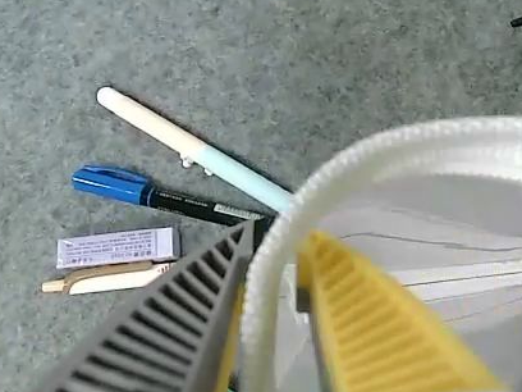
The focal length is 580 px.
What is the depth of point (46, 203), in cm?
31.0
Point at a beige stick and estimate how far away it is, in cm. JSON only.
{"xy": [106, 282], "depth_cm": 28.9}
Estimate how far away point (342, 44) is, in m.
0.32
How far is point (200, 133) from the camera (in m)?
0.31
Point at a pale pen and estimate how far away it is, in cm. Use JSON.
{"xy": [188, 151], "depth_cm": 30.5}
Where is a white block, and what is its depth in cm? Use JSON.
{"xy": [119, 247], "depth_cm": 28.6}
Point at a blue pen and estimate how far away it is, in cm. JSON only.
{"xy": [158, 192], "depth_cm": 29.9}
